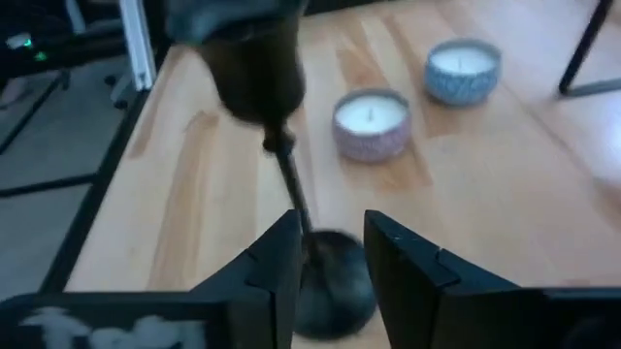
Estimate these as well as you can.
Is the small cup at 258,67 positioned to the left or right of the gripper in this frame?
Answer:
Left
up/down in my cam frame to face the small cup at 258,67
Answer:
Up
